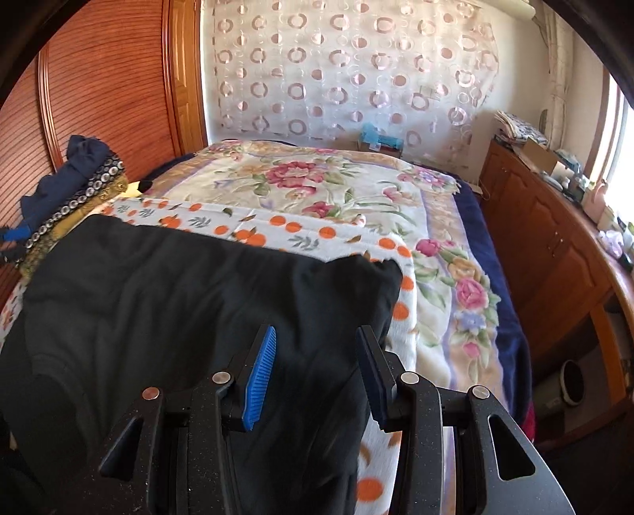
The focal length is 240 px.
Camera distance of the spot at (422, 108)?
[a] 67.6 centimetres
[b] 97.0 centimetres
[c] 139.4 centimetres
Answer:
[c]
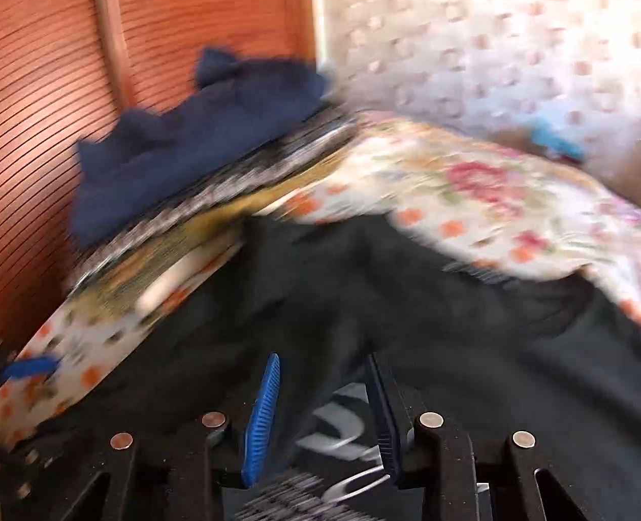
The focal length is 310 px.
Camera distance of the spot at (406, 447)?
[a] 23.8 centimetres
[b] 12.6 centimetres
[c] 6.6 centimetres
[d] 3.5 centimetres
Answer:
[c]
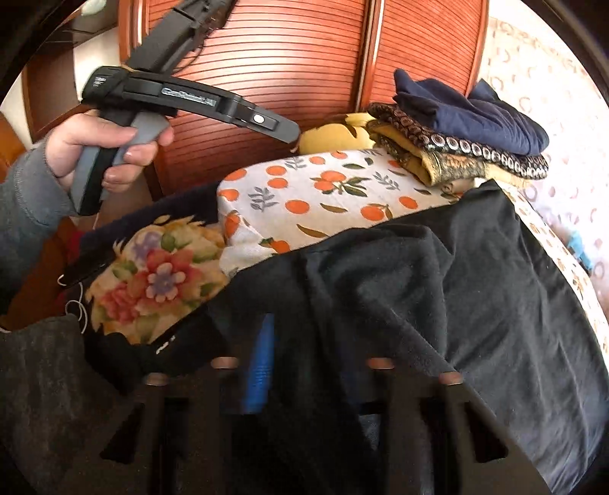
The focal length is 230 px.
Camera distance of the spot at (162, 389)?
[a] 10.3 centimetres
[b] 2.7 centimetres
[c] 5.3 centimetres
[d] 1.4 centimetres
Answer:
[c]
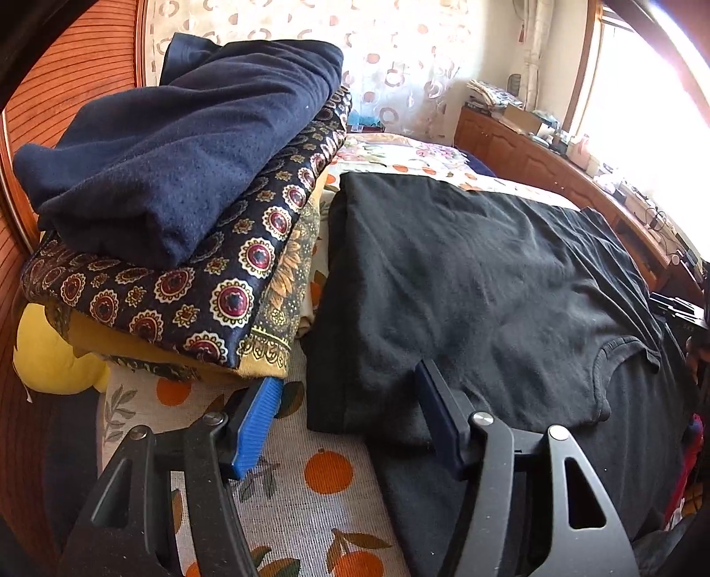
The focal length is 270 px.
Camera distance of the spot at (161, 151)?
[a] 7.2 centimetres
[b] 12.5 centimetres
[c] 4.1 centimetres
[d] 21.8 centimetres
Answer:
[a]
